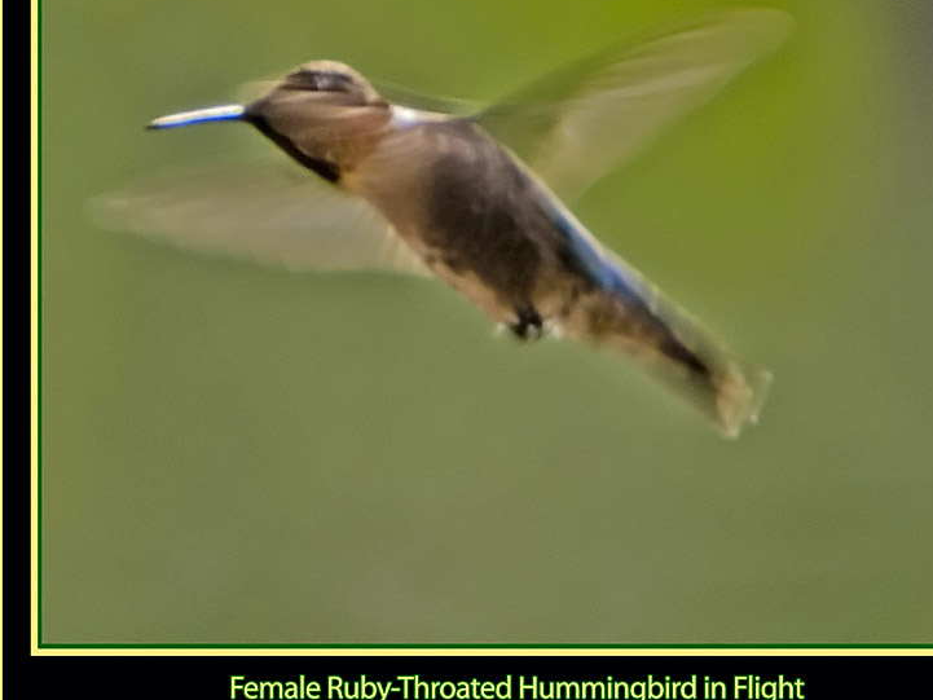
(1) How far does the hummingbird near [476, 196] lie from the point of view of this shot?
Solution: 0.233 meters
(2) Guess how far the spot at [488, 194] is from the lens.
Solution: 0.233 meters
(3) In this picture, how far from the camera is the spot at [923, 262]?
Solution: 0.296 meters
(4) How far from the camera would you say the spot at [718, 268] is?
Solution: 0.289 meters
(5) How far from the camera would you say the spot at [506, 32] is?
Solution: 0.281 meters
